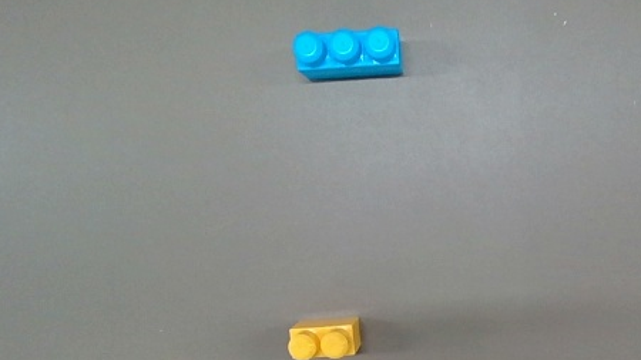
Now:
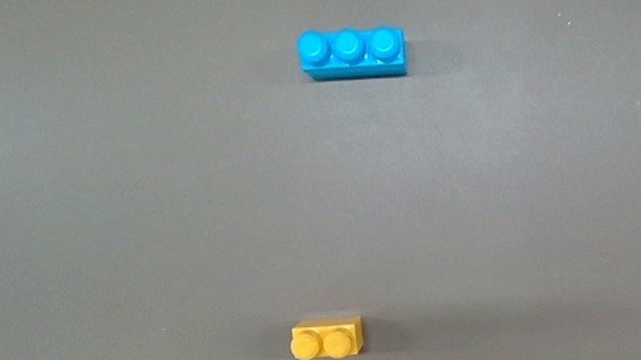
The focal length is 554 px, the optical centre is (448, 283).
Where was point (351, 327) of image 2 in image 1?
[348, 328]
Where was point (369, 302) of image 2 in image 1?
[367, 302]
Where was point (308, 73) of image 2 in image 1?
[304, 74]
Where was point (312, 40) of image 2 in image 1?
[308, 41]
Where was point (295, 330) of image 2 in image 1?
[292, 331]
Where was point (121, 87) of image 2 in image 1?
[117, 89]
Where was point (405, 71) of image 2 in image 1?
[401, 71]
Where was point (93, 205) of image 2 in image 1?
[90, 207]
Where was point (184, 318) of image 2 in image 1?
[181, 319]
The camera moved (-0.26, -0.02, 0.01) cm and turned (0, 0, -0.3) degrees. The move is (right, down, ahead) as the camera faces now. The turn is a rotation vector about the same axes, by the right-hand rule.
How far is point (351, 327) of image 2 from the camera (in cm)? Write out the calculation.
In image 1: (348, 328)
Lens distortion: small
Without the rotation = (348, 328) rotated by (0, 0, 0.3) degrees = (348, 327)
Disparity in x = 348 - 351 = -3 px, too small to triangulate
Depth: about 54.4 cm
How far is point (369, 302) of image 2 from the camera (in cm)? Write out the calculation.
In image 1: (367, 302)
Lens distortion: small
Without the rotation = (367, 302) rotated by (0, 0, 0.3) degrees = (367, 302)
Disparity in x = 367 - 369 = -2 px, too small to triangulate
Depth: about 57.5 cm
